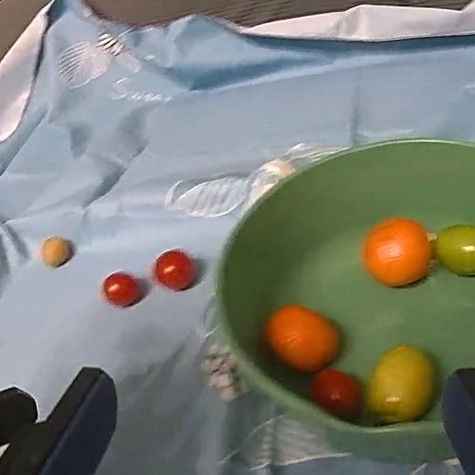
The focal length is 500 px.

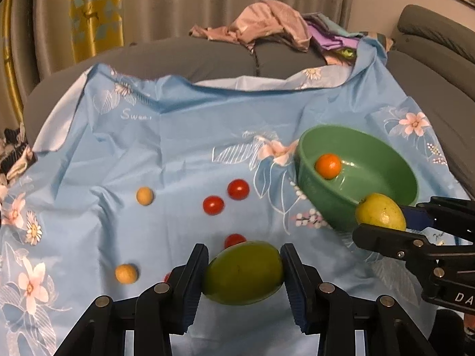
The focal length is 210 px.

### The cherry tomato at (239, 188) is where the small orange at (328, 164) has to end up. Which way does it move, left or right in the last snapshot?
left

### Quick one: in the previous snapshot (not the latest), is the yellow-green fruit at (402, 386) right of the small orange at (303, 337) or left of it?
right

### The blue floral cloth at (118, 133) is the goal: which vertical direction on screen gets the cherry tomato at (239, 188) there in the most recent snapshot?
up

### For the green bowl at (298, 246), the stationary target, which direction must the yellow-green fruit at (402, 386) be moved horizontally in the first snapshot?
left

